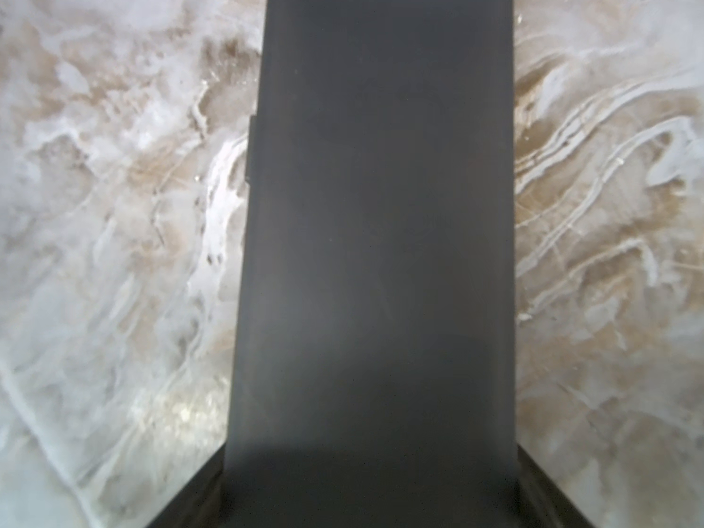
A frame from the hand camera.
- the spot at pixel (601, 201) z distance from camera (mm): 109
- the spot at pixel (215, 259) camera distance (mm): 107
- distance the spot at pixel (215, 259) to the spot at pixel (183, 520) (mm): 66
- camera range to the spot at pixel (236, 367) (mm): 77
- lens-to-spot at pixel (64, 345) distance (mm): 104
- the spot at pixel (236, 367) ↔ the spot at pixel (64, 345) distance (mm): 68
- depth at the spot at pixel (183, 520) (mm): 65
